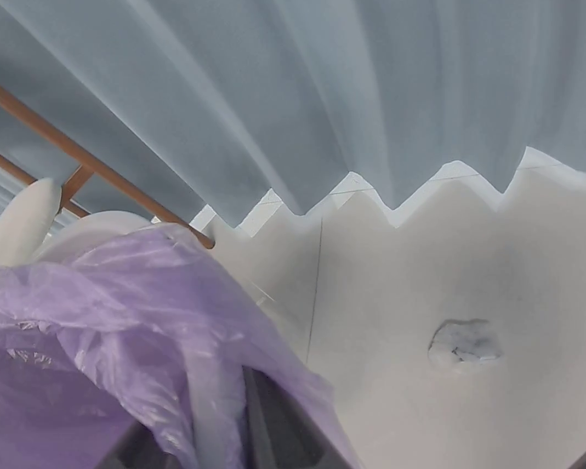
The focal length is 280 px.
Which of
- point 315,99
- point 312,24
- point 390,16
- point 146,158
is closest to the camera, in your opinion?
point 390,16

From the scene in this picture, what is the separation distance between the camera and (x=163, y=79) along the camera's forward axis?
40.8 cm

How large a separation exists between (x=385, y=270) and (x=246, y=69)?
0.43m

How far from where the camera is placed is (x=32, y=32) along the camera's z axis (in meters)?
0.23

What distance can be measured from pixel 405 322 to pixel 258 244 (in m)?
0.37

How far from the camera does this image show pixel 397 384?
44.7 cm

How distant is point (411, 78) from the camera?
36.7cm

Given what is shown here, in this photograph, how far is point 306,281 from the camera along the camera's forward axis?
0.60 meters

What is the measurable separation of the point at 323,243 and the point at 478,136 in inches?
14.48

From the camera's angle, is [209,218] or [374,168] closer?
[374,168]

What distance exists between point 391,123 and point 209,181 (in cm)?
37.8

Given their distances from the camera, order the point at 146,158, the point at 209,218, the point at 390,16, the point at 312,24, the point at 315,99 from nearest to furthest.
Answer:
the point at 390,16 → the point at 312,24 → the point at 315,99 → the point at 146,158 → the point at 209,218

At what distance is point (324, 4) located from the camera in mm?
269

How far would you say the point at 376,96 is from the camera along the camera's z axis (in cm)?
34.6

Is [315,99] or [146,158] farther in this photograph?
[146,158]

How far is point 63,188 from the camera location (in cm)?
41.4

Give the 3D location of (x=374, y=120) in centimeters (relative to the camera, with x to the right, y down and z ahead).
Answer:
(12.1, -15.8, 39.0)

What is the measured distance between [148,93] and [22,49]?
0.28m

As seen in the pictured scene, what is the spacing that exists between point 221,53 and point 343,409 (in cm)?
58.8

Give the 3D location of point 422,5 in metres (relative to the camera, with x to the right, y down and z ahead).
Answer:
(0.186, -0.288, 0.298)

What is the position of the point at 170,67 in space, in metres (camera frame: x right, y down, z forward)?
(-0.200, -0.289, 0.406)

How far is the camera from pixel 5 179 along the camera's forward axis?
2.105 ft

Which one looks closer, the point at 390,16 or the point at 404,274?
the point at 390,16
